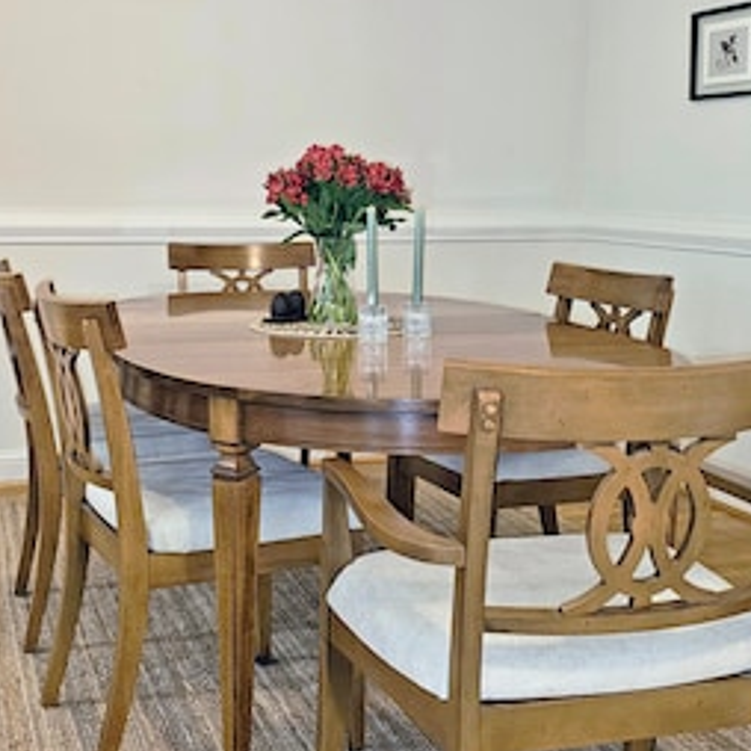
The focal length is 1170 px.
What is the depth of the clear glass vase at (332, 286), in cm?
245.3
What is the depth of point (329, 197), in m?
2.369
